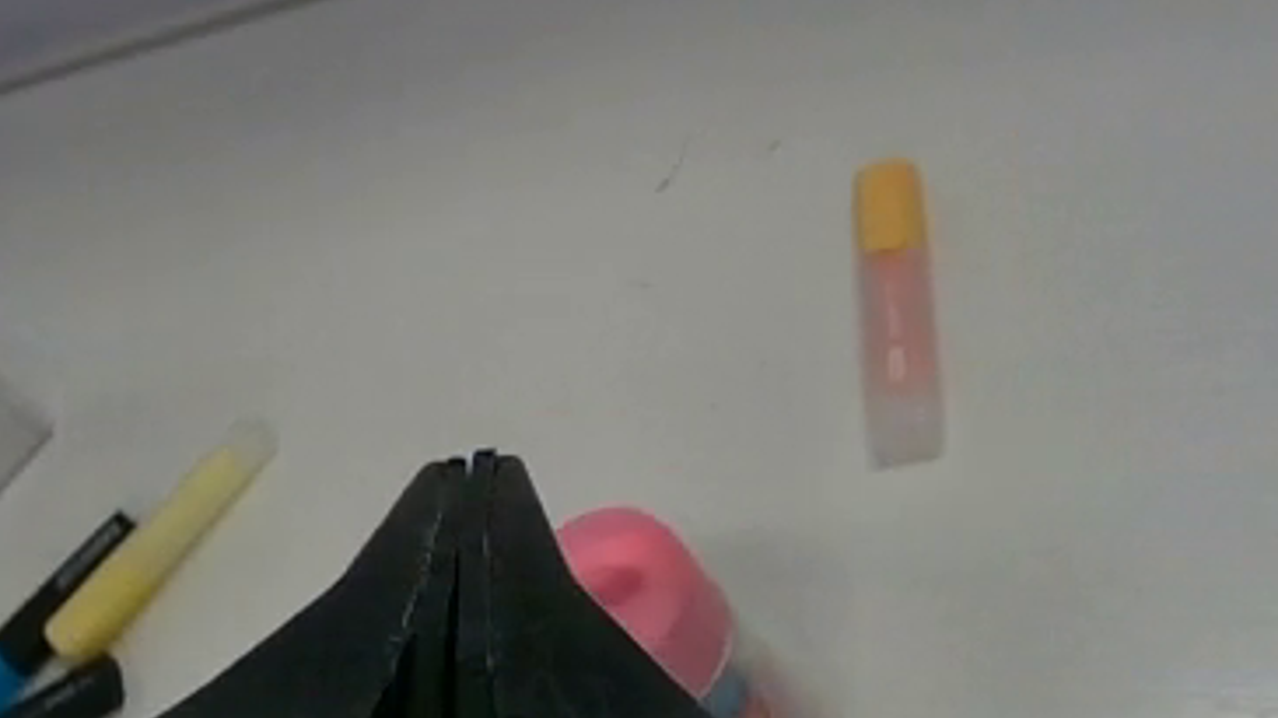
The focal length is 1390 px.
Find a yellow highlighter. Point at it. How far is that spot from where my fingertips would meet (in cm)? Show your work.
Where the fingertips would meet: at (472, 493), depth ~ 14.9 cm
Yellow highlighter: at (138, 569), depth ~ 54.5 cm
Forward = object depth - fingertip depth = 54.5 - 14.9 = 39.6 cm
Right of the fingertips ~ -14.6 cm
Down from the fingertips ~ 8.1 cm
Total distance = sqrt(forward**2 + right**2 + down**2) = sqrt(39.6**2 + (-14.6)**2 + 8.1**2) = 43.0 cm
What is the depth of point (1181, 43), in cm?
48.2
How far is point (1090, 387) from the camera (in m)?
0.42
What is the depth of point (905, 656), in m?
0.40
